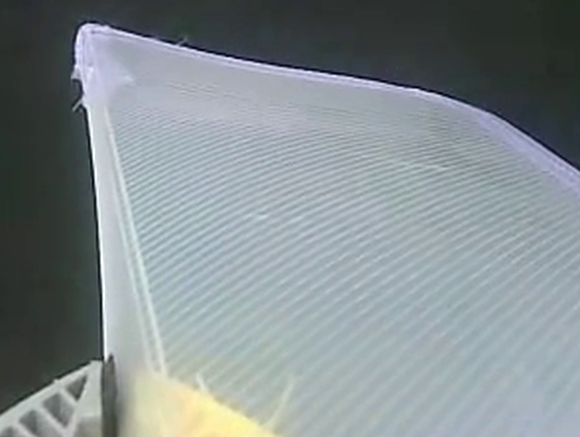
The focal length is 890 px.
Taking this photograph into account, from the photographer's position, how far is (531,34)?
311mm

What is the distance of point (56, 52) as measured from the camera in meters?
0.28

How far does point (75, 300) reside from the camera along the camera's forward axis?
0.905 ft

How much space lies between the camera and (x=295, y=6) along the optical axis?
297mm

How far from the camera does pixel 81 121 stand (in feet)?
0.92

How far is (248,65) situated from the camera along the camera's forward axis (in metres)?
0.29

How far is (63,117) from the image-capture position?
280 mm

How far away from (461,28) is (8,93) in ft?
0.49

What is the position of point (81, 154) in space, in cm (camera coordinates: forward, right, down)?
(28.0, -6.6, -2.0)

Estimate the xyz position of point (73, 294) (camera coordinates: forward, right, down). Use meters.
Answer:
(0.276, -0.068, 0.024)

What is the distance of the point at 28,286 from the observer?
0.898 ft

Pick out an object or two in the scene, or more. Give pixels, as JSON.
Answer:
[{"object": "mesh pouch", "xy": [386, 292]}]
